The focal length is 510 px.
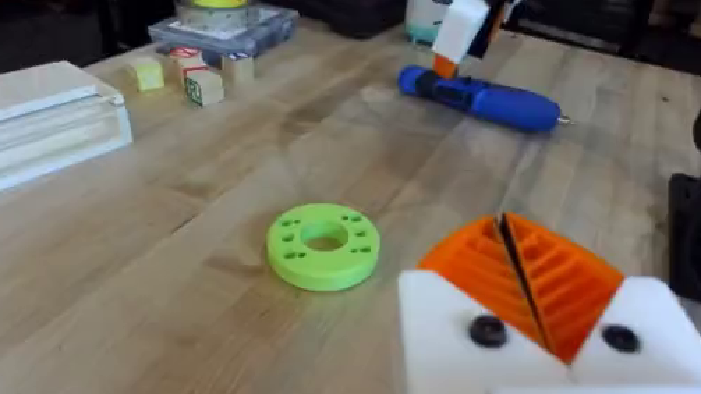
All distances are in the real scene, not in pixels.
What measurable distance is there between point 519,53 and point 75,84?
2.117 feet

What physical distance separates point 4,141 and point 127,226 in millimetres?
144

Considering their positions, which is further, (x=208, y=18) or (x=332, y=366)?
(x=208, y=18)

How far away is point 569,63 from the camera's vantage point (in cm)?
81.3

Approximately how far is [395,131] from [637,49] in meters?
1.432

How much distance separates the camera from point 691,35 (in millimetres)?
1760

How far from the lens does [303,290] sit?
376mm

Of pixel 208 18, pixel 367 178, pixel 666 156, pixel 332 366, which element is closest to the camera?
pixel 332 366

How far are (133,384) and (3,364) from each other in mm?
80

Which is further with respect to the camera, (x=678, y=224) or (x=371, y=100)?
(x=371, y=100)

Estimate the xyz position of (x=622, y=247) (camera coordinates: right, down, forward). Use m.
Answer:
(0.244, 0.045, 0.442)

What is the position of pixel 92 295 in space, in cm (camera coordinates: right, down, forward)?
(-17.9, 6.9, 36.2)

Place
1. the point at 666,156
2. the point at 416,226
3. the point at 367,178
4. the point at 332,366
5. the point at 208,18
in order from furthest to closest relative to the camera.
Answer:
the point at 208,18, the point at 666,156, the point at 367,178, the point at 416,226, the point at 332,366

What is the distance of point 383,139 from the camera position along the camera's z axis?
56.7 cm

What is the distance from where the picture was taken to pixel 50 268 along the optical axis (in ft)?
1.249

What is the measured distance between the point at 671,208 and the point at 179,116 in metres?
0.527

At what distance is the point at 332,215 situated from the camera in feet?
1.378

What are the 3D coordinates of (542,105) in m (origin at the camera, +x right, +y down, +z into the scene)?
(0.226, -0.108, 0.586)

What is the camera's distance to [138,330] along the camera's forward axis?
1.114 feet

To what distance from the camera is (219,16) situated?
2.278ft

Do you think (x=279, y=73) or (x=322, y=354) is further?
(x=279, y=73)

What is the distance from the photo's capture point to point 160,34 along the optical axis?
0.701 m

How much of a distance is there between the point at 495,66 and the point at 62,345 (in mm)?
673
